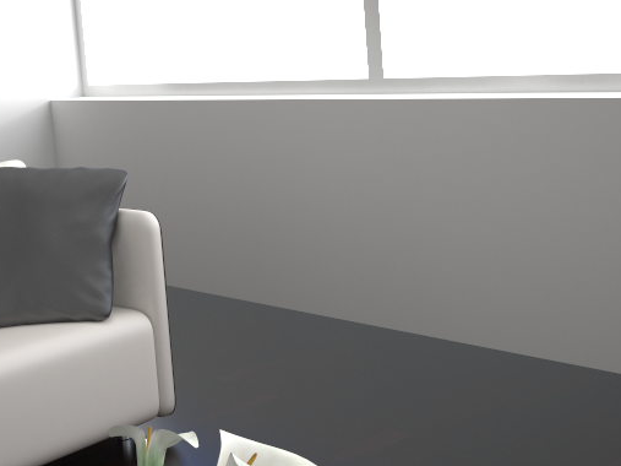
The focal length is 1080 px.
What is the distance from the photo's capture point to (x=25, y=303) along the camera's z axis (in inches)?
120

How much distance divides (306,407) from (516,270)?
0.87 meters

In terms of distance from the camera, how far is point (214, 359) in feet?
12.8

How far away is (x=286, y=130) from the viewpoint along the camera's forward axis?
14.2 ft

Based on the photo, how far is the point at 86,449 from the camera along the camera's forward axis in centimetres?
316

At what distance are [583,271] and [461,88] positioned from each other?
2.77 ft

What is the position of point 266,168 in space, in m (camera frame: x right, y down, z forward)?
(-0.18, -0.27, 4.45)

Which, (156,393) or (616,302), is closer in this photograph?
(156,393)

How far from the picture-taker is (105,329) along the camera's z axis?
9.89ft

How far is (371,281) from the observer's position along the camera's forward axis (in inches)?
164

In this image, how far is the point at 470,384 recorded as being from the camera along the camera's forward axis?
3.48 m

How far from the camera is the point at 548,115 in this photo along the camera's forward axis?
3475mm

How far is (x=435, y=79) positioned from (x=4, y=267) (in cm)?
177

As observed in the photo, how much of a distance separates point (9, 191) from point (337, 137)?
141 centimetres

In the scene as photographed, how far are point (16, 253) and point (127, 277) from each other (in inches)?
12.9

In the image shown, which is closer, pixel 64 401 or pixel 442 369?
pixel 64 401

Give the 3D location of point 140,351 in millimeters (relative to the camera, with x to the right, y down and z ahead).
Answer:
(-483, 332, 3091)

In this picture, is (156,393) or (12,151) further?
(12,151)

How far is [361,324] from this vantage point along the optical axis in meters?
4.22

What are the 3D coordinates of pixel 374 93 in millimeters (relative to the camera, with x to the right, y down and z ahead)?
(252, -550, 4238)

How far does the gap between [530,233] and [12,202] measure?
65.7 inches

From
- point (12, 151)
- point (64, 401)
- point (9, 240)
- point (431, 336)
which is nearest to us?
point (64, 401)

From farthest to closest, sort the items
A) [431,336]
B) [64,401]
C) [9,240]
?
[431,336] > [9,240] > [64,401]
